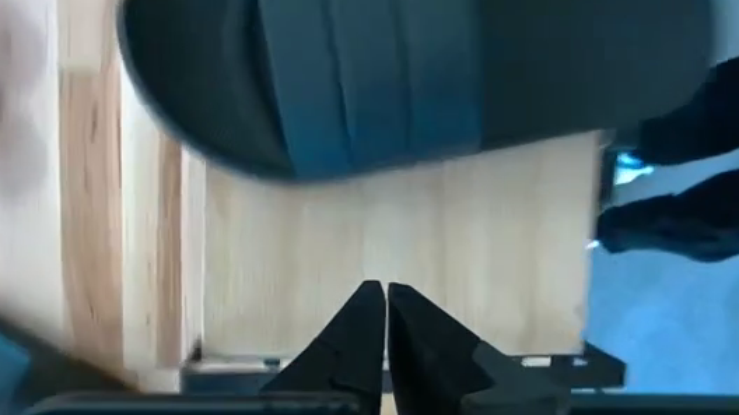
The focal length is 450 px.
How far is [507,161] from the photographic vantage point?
228 millimetres

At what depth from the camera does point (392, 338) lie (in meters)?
0.089

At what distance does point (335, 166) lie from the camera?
0.612 feet

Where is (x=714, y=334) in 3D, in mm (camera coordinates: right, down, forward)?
(880, 326, 1172)

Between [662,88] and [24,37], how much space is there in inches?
15.68

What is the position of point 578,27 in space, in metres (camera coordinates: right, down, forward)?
(0.076, -0.065, 0.169)

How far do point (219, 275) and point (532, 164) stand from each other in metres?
0.163

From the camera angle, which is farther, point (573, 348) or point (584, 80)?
point (573, 348)

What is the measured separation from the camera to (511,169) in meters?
0.229

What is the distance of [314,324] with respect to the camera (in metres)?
0.221

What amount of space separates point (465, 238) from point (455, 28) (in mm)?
101

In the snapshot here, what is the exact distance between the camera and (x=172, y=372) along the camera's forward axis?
1.135ft

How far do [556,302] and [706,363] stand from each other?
4.137 feet

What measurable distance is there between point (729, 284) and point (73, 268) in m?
1.417

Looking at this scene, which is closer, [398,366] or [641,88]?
[398,366]

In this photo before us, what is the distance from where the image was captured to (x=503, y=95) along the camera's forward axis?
0.553 feet

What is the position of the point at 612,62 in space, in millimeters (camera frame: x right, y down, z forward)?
(89, -53, 171)

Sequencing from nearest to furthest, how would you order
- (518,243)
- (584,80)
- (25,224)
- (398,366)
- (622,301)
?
(398,366)
(584,80)
(518,243)
(25,224)
(622,301)

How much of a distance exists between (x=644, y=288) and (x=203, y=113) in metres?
1.238

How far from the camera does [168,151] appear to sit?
13.46 inches

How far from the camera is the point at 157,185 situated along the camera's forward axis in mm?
341

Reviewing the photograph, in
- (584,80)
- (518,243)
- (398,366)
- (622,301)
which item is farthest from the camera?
(622,301)
